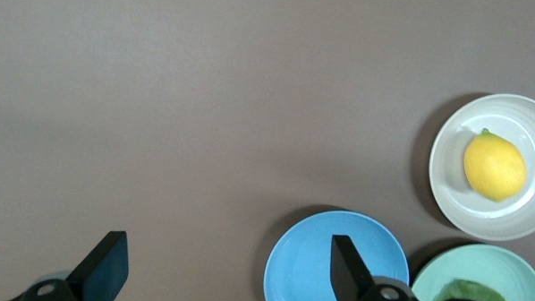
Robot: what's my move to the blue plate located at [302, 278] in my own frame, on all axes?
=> right: 8.1 cm, down: 18.5 cm and forward: 30.3 cm
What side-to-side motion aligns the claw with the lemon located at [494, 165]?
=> right: 31.4 cm
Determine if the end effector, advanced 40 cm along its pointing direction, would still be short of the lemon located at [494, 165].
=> no
